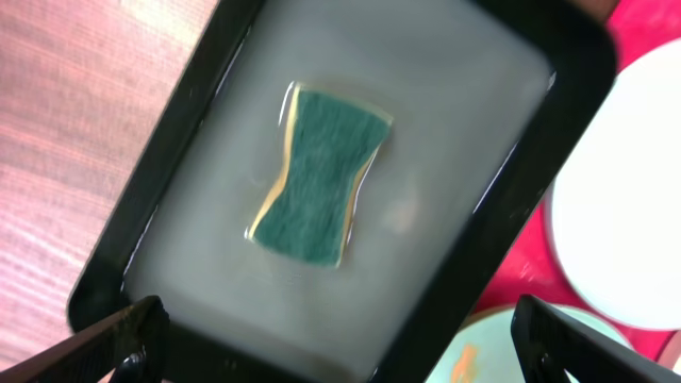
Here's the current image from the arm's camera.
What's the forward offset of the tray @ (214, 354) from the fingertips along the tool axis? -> 75 mm
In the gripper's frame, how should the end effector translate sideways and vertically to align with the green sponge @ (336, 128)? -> 2 mm left and 24 mm up
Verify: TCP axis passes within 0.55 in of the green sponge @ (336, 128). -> no
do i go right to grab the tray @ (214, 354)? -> no
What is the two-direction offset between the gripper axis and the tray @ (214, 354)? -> 77 mm left and 111 mm down
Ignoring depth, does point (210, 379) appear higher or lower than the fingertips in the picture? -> lower
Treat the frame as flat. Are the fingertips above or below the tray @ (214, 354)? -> above
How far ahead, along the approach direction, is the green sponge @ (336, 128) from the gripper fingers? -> 100 mm
